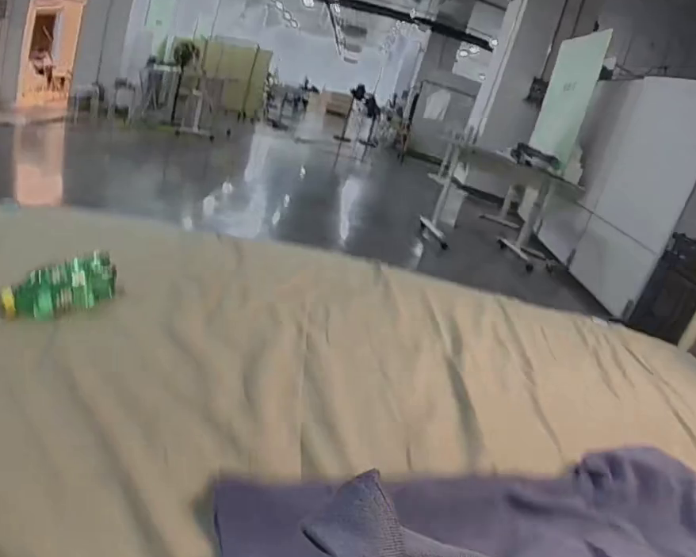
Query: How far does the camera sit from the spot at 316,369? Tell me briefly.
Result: About 0.51m.
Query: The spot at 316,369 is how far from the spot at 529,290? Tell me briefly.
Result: Looks like 2.59m.
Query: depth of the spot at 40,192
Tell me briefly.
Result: About 2.51m.
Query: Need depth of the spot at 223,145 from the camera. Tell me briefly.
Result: 4.84m, roughly.
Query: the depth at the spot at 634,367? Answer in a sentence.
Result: The camera is 0.80m from the spot at 634,367.
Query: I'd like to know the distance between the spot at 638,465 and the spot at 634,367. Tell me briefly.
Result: 0.44m or so.
